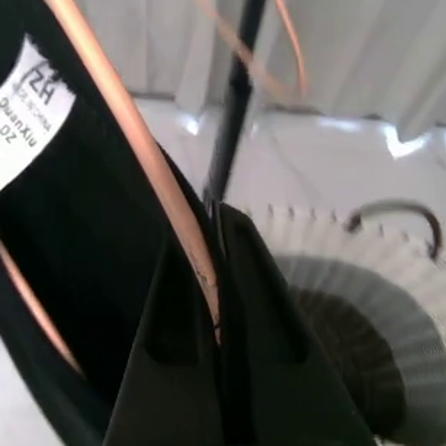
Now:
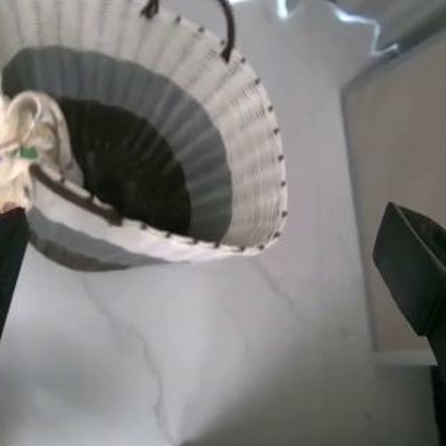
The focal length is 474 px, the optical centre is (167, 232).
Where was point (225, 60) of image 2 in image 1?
[433, 258]
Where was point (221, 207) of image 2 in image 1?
[442, 390]
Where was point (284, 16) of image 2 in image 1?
out of view
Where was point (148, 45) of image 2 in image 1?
[350, 248]
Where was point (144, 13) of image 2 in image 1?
[349, 229]
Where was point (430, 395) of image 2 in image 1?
out of view
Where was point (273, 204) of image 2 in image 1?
out of view
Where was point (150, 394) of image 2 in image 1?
out of view
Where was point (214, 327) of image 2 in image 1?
out of view
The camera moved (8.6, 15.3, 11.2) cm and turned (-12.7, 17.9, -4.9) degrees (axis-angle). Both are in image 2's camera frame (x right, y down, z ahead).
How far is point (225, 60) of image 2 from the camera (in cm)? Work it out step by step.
Same point in image 1: (433, 258)
Lens distortion: small
Corrected for the turn = (433, 258) rotated by (12.7, -17.9, 4.9) degrees = (265, 169)
Disparity in y = 169 - 60 = 109 px
Pixels from centre = 169 - 232 = -63 px
Depth = (focal length * move down - pixels from centre * move ahead) / disparity = (474 * 15.3 - (-63) * 11.2) / 109 = (7252.2 - (-705.6)) / 109 = 7957.8 / 109 = 73.0 cm
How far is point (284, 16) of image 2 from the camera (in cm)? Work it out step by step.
Same point in image 1: out of view, so can't triangulate
Estimated depth: about 144.7 cm
